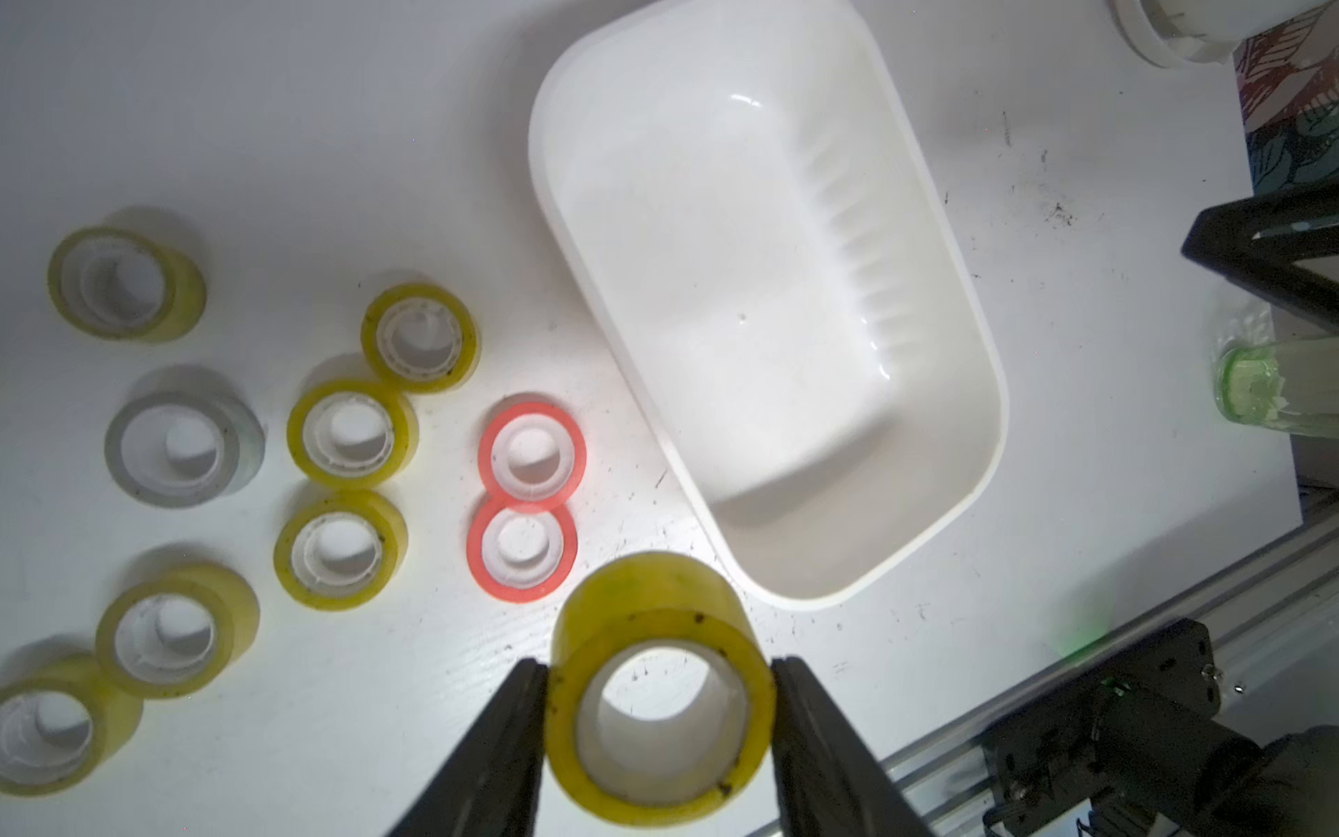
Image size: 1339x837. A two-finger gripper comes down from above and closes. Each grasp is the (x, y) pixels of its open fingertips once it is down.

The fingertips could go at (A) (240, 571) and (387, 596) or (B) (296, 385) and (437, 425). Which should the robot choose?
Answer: B

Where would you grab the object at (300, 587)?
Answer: [[278, 402], [438, 460]]

